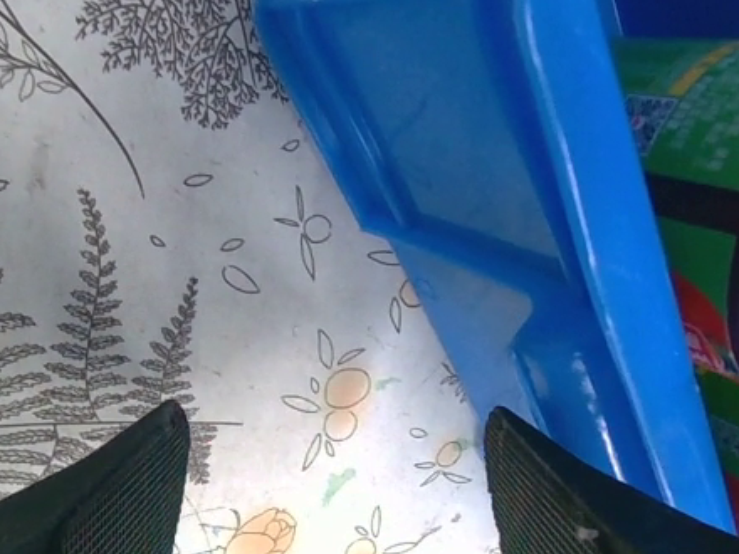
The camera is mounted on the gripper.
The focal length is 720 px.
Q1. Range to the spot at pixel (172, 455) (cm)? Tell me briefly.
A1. The spot at pixel (172, 455) appears at a camera distance of 13.0 cm.

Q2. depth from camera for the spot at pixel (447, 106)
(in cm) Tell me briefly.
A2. Along the camera's viewing axis, the spot at pixel (447, 106) is 10.4 cm out.

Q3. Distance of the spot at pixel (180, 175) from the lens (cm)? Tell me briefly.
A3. The spot at pixel (180, 175) sits 14.4 cm from the camera.

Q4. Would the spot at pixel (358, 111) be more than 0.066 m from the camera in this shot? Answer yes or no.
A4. Yes

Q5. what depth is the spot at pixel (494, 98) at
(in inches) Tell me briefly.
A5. Along the camera's viewing axis, the spot at pixel (494, 98) is 3.6 in out.

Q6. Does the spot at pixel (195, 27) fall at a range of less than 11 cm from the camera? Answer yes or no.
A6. No

